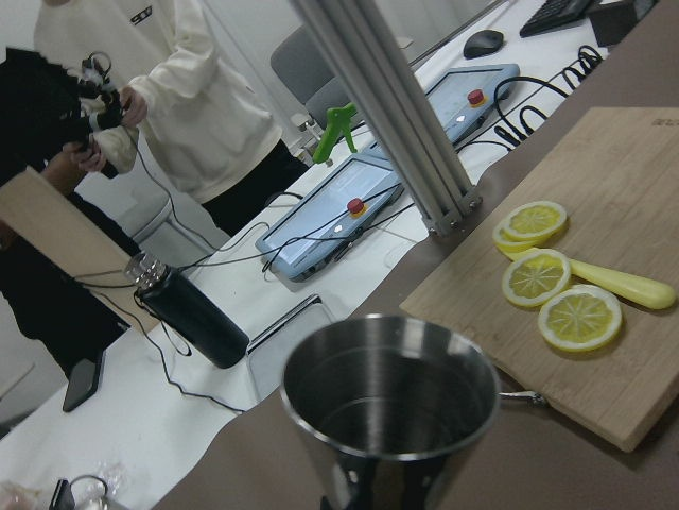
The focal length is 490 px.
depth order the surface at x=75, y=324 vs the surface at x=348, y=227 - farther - the surface at x=75, y=324
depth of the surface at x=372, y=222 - 87.5 cm
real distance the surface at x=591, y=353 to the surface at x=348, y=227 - 54.2 cm
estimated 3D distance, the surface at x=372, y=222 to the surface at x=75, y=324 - 86.7 cm
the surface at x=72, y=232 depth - 94.3 cm
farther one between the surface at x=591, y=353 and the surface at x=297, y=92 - the surface at x=297, y=92
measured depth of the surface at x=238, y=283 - 100.1 cm
